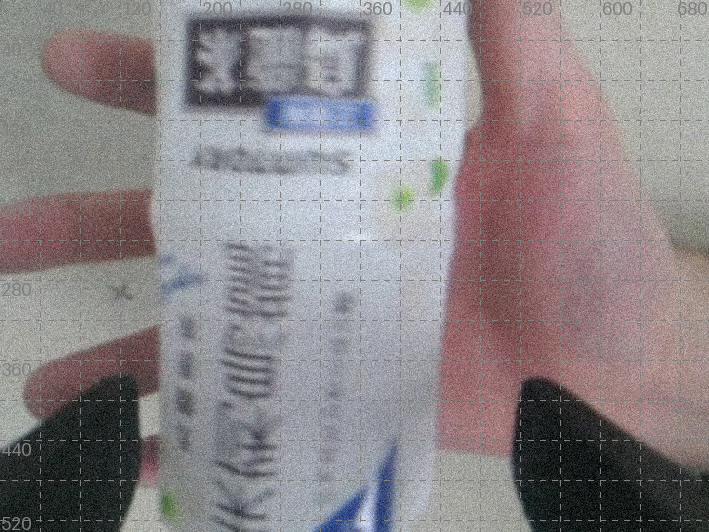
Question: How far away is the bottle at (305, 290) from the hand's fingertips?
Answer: 40 mm

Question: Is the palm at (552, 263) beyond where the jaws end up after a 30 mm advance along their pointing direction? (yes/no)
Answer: No

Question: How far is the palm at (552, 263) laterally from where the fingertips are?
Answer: Right by 46 mm

